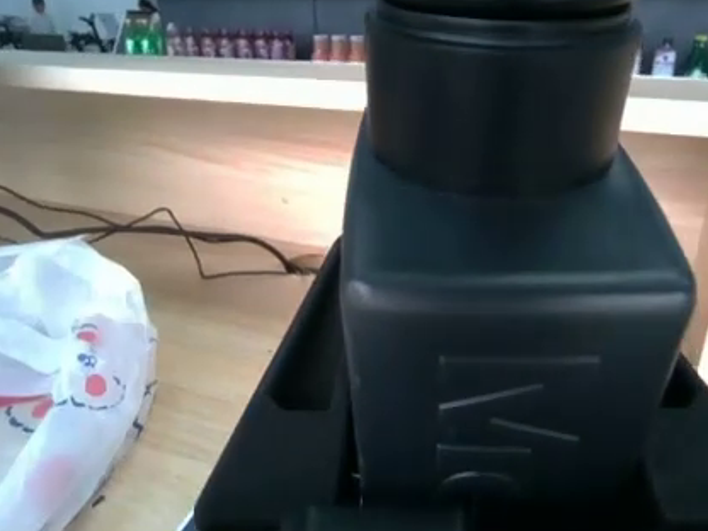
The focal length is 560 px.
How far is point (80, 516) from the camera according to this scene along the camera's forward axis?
283mm

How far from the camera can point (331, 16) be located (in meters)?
2.128

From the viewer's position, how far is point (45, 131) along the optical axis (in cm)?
67.5

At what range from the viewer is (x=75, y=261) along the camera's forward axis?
0.414 m

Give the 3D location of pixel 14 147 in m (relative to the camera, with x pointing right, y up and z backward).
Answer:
(-0.403, 0.142, -0.711)

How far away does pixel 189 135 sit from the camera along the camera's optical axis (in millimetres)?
579

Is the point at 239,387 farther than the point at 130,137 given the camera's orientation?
No

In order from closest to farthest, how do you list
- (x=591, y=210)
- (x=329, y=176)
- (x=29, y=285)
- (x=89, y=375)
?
1. (x=591, y=210)
2. (x=89, y=375)
3. (x=29, y=285)
4. (x=329, y=176)

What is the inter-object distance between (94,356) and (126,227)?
1.138 feet

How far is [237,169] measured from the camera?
587 millimetres

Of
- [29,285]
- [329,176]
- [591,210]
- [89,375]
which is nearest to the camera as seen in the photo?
[591,210]

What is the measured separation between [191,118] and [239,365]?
0.935ft

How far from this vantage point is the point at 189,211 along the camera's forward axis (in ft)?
2.095

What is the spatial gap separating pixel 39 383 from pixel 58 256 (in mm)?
108

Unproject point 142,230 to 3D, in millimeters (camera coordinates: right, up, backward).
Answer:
(-222, 37, -617)

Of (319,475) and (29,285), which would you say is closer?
(319,475)

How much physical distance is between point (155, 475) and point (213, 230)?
14.03 inches

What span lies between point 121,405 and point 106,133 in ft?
1.396

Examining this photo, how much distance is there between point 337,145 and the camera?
523mm

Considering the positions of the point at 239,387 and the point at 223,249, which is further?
the point at 223,249

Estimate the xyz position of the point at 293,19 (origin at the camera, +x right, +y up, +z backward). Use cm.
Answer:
(-23.2, 95.8, -218.9)

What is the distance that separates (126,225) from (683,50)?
5.603 ft

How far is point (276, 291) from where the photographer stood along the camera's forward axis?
1.657ft
